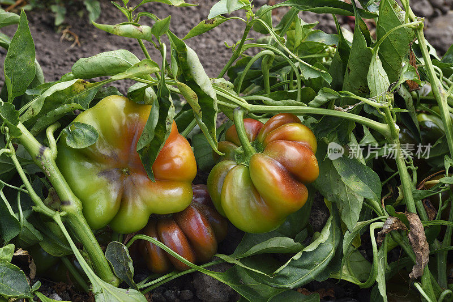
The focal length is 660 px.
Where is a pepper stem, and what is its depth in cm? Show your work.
Pixel: (243, 132)
Edge pixels: (236, 107), (247, 161)
Size in the image = √((247 - 236)² + (161 - 107)²) = 55 px
True size ≈ 3.8 cm
Depth = focal length × true size / size in the image = 660 × 3.8 / 55 = 45.6 cm
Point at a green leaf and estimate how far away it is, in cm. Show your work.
Pixel: (196, 88)
Edge pixels: (170, 32), (218, 152)
Size in the image = √((218 - 170)² + (152 - 32)²) = 129 px
True size ≈ 8.2 cm
Depth = focal length × true size / size in the image = 660 × 8.2 / 129 = 42.0 cm
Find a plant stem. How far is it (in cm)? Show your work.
Pixel: (66, 200)
Edge pixels: (18, 123), (115, 285)
Size in the image = √((115 - 18)² + (285 - 123)²) = 189 px
True size ≈ 12.2 cm
Depth = focal length × true size / size in the image = 660 × 12.2 / 189 = 42.6 cm
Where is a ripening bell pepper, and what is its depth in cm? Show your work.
Pixel: (124, 168)
Edge pixels: (75, 120), (178, 211)
Size in the image = √((178 - 75)² + (211 - 120)²) = 137 px
True size ≈ 9.3 cm
Depth = focal length × true size / size in the image = 660 × 9.3 / 137 = 44.8 cm
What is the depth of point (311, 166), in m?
0.440
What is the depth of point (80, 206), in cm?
42.7
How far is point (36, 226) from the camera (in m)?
0.453
